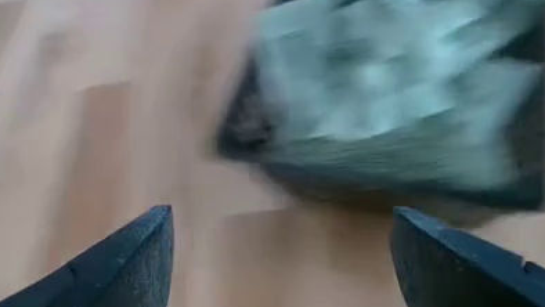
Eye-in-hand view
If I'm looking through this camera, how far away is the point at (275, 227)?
207 millimetres
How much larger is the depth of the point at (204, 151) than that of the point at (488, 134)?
70 millimetres
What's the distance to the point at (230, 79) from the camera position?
264 millimetres
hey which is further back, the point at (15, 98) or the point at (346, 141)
the point at (15, 98)
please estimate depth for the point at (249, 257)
201 millimetres
